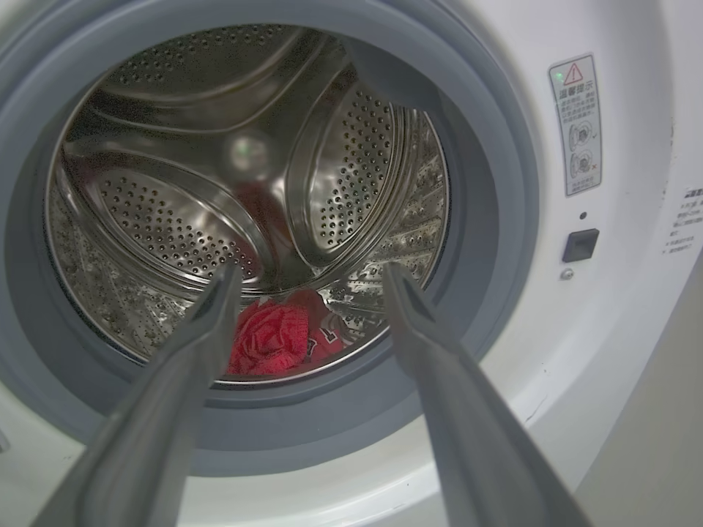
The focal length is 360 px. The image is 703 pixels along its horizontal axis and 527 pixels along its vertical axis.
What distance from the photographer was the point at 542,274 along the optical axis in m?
0.262

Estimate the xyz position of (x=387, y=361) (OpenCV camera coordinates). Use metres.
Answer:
(0.032, 0.089, 0.333)

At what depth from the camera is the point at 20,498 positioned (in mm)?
229

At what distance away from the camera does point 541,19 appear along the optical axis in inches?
6.81

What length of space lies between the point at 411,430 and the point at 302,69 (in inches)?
18.09

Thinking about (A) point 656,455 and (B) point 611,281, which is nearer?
(B) point 611,281

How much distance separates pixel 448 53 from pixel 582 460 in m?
0.423

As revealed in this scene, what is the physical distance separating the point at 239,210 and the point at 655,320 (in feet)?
1.670

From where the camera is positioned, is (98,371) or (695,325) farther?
(695,325)

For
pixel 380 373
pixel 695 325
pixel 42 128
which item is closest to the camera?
pixel 42 128

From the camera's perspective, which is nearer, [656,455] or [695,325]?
[656,455]

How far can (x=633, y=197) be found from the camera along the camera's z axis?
23.7 centimetres

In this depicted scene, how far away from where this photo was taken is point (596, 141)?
218mm

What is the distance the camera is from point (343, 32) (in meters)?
0.150

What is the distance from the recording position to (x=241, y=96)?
1.559 ft

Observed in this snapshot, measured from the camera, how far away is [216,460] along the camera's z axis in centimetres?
27.0

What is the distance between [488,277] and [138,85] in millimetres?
474

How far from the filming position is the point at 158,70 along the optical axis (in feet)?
1.403

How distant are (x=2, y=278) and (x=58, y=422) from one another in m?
0.107

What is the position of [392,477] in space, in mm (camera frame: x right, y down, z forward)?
(36, 196, 339)

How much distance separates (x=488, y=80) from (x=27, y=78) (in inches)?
7.98

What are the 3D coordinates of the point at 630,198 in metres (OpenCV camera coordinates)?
(0.175, -0.041, 0.239)

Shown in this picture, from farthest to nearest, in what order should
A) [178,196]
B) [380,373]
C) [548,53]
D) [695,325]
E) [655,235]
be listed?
[695,325]
[178,196]
[380,373]
[655,235]
[548,53]
